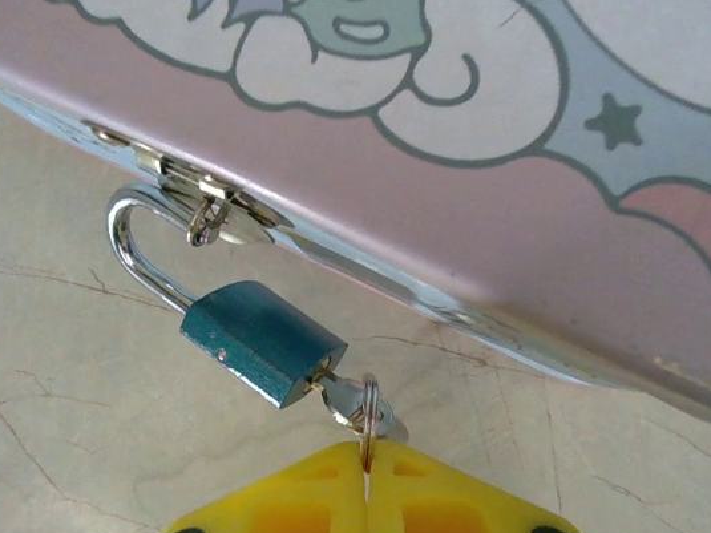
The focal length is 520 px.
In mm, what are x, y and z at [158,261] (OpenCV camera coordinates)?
(-50, -1, 133)

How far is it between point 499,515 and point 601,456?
0.207 ft

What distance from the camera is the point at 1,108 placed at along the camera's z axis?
5.71 inches

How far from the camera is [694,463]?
0.114 meters

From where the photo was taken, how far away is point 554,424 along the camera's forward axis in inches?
4.65

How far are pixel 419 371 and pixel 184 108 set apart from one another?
8.1cm

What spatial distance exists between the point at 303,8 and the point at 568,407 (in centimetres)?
10.0

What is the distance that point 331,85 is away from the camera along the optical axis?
64 millimetres

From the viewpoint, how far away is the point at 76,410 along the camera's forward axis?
5.06 inches

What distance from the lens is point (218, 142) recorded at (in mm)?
65

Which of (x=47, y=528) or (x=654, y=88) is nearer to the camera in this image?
(x=654, y=88)

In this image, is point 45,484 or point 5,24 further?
point 45,484

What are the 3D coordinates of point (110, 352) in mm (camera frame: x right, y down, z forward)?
(-61, 22, 130)

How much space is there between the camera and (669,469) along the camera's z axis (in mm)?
114

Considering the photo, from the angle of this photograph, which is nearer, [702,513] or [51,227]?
[702,513]

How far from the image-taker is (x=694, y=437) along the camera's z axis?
0.115 m

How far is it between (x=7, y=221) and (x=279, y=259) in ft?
0.248
